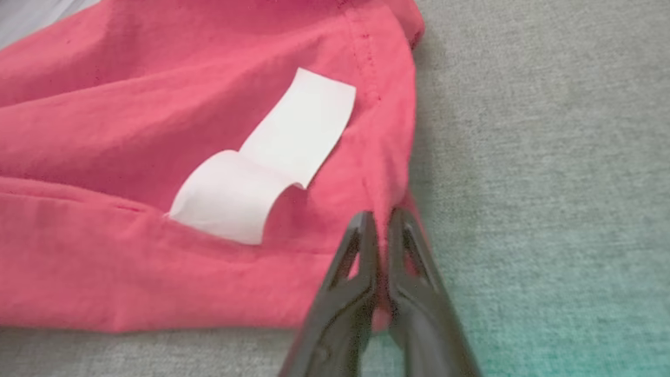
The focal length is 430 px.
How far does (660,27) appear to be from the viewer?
0.441ft

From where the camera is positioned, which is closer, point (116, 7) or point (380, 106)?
point (380, 106)

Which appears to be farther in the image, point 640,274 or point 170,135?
point 170,135

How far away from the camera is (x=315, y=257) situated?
0.354 feet

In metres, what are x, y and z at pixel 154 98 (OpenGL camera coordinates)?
(-0.059, 0.030, -0.147)

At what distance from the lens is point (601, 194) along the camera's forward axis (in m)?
0.104

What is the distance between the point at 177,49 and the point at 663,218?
17.1 cm

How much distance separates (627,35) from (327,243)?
0.412 feet

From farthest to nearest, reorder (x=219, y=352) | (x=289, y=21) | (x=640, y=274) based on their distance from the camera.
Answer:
1. (x=289, y=21)
2. (x=219, y=352)
3. (x=640, y=274)

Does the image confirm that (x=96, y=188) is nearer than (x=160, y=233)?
No

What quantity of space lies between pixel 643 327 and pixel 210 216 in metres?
0.103

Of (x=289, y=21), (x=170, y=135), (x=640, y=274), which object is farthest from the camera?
(x=289, y=21)

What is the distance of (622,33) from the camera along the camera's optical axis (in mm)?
138

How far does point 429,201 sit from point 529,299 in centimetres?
3.8

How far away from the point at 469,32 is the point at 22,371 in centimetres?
18.7

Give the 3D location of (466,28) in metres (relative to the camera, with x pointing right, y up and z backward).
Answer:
(0.053, 0.065, -0.169)

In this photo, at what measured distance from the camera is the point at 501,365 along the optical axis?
88mm

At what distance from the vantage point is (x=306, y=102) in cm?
13.0

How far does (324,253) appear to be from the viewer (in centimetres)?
10.9

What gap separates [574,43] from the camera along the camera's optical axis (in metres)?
0.142

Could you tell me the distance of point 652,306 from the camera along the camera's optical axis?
0.278ft

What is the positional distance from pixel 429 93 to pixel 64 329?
0.137m

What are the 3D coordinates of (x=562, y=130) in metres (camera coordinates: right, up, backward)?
(0.067, 0.017, -0.120)
